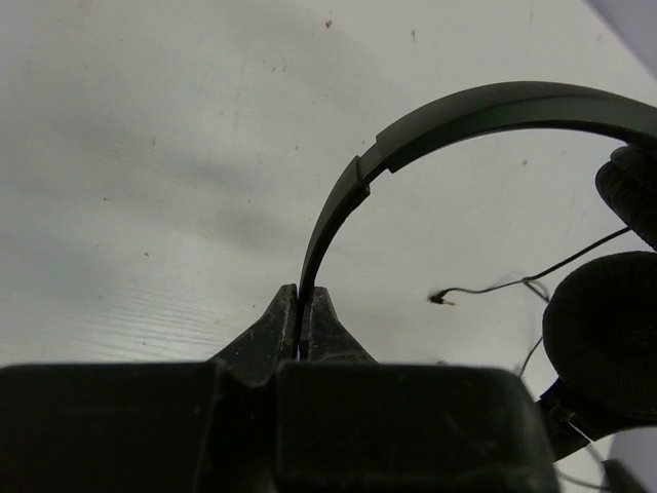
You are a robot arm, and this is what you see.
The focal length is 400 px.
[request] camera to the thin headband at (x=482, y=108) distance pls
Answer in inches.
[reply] 3.7 inches
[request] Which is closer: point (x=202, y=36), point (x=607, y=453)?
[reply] Point (x=202, y=36)
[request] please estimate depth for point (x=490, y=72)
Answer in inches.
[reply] 17.0 inches
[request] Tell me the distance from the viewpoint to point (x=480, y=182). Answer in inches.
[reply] 17.5 inches
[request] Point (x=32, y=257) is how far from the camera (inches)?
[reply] 10.4 inches
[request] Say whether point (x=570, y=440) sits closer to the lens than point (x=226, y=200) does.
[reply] Yes
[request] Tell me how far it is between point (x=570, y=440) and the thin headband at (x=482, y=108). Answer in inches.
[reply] 6.1 inches
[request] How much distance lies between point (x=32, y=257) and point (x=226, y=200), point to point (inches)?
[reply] 5.4 inches
